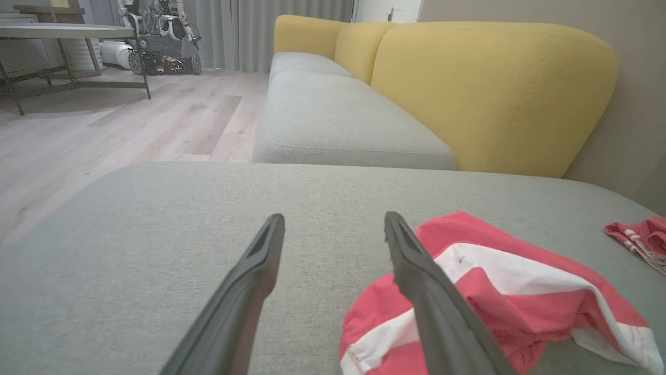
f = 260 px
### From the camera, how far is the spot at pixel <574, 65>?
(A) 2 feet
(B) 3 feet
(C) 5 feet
A

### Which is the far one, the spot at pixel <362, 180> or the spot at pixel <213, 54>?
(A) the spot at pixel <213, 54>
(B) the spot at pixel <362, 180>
A

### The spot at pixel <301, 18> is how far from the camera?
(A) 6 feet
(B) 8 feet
B

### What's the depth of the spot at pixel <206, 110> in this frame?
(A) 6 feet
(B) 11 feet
A

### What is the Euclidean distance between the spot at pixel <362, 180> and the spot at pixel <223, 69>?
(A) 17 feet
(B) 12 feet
B

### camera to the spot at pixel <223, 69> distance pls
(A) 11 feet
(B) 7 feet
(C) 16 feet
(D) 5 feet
A

